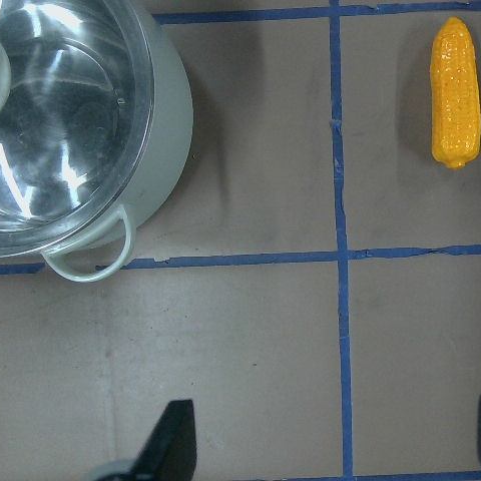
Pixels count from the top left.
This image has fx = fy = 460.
Determine, in the wrist camera frame, whether the TCP must shift up or down to point straight at the corn at pixel 455,89. If it isn't there, say "unknown". Up.
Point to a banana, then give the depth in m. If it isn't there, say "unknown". unknown
